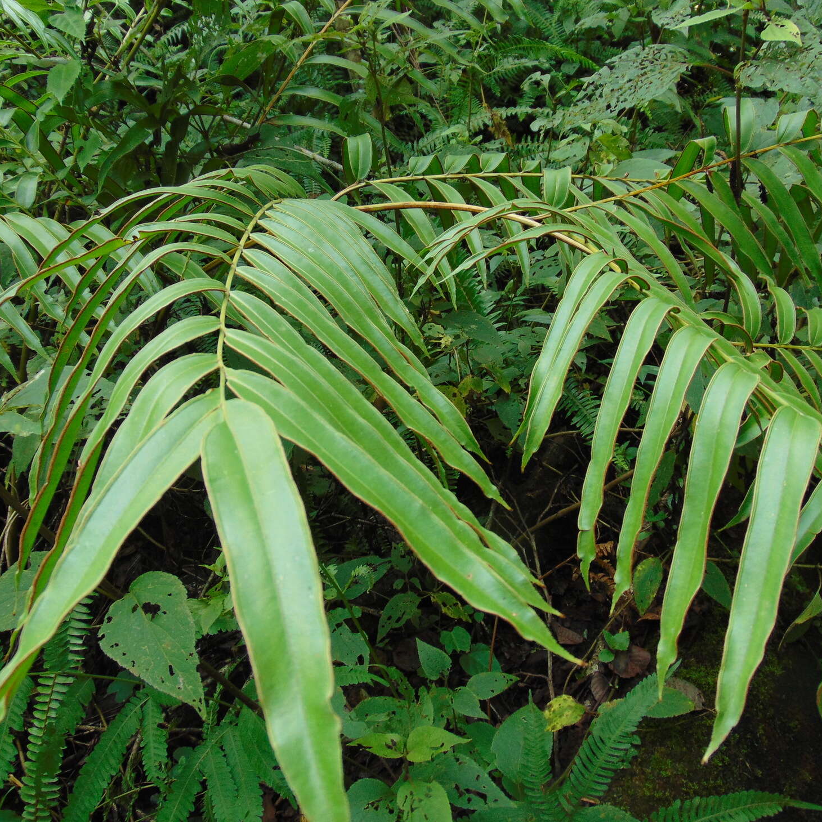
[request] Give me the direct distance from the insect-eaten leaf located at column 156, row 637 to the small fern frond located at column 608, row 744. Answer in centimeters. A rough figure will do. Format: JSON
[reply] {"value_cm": 29}
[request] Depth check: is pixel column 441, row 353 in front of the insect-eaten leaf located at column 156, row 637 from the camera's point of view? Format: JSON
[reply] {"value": false}
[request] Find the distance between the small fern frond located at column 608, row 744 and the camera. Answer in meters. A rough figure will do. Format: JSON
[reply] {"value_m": 0.49}
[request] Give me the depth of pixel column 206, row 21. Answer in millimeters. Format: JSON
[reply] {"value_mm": 694}
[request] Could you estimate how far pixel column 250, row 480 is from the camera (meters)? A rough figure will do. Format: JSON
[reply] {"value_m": 0.23}
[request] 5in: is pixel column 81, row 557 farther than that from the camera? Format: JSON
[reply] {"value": true}
